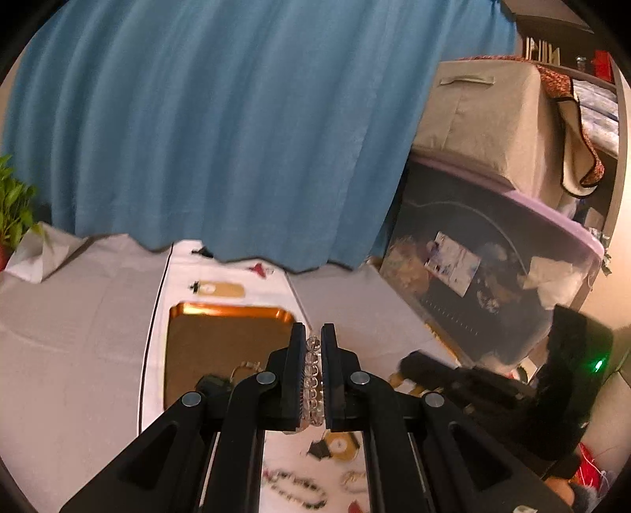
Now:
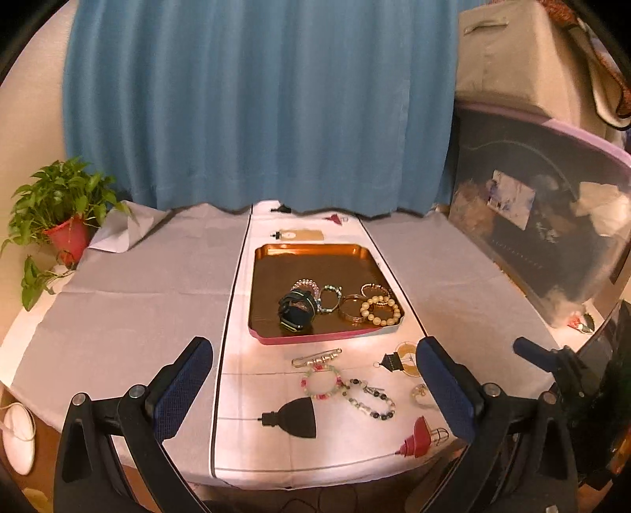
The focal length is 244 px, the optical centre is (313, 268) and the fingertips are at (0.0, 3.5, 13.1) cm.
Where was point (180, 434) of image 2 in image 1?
out of view
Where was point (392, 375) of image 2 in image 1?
[321, 463]
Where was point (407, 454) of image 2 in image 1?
out of view
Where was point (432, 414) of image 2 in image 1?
[364, 498]
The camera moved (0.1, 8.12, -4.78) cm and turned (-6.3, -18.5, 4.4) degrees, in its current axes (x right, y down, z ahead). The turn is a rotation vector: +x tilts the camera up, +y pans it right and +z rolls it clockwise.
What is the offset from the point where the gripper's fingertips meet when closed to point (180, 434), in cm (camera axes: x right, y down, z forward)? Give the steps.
Match in image 1: out of view, so can't triangulate
Depth: about 21.1 cm
Right of the camera: about -16.2 cm
Down from the camera: about 20.2 cm
From the fingertips = (right, down, depth) - fingertips = (-16.2, 20.2, 21.1) - (0.0, 3.5, 13.1) = (-16.2, 16.7, 8.0) cm
Between the fingers? no
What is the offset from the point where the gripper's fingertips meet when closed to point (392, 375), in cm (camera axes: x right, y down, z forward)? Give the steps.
Match in image 1: (321, 463)
Lens distortion: too large to triangulate
Depth: about 30.6 cm
Right of the camera: about 11.2 cm
Down from the camera: about 15.0 cm
From the fingertips = (right, down, depth) - fingertips = (11.2, 15.0, 30.6) - (0.0, 3.5, 13.1) = (11.2, 11.5, 17.5) cm
Between the fingers? no
